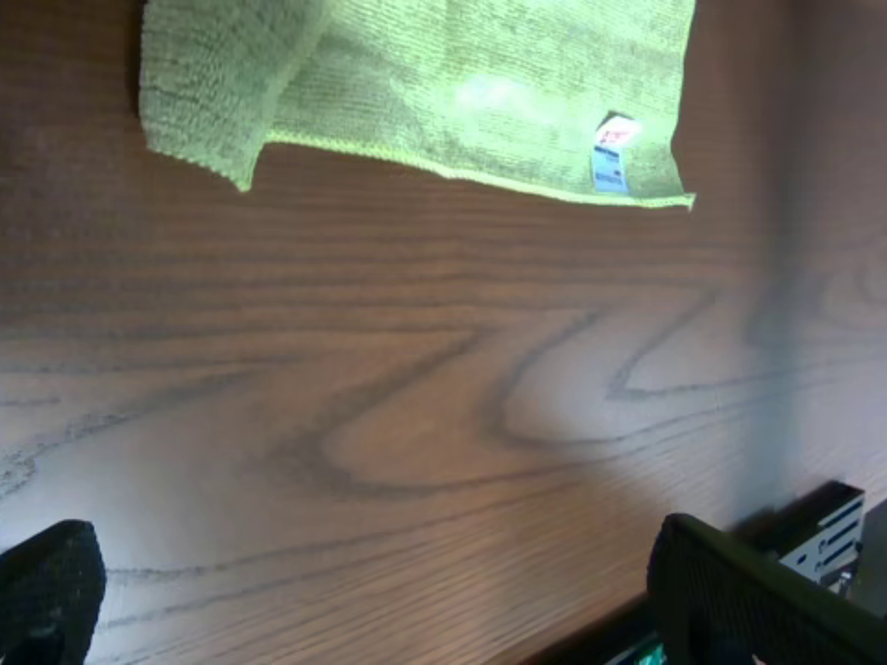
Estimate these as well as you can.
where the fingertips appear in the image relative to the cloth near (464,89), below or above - Below.
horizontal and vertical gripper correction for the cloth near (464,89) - 3.8 cm to the right and 5.6 cm up.
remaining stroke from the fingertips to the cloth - 17.5 cm.
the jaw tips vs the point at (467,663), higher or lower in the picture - Higher.
